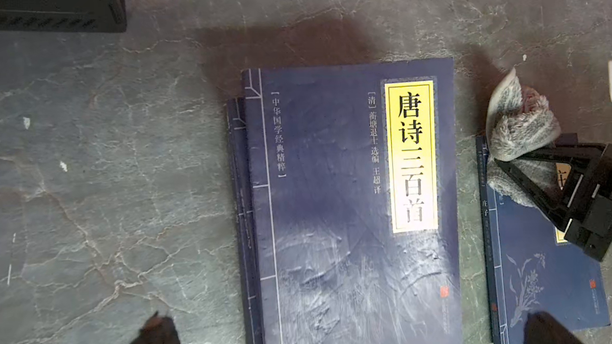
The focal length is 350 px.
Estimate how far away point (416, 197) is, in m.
0.23
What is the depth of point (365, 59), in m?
0.30
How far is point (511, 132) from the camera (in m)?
0.30
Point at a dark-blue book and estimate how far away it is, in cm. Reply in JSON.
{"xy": [347, 130], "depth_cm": 22.1}
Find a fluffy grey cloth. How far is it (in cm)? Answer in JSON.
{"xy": [521, 124], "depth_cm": 30.3}
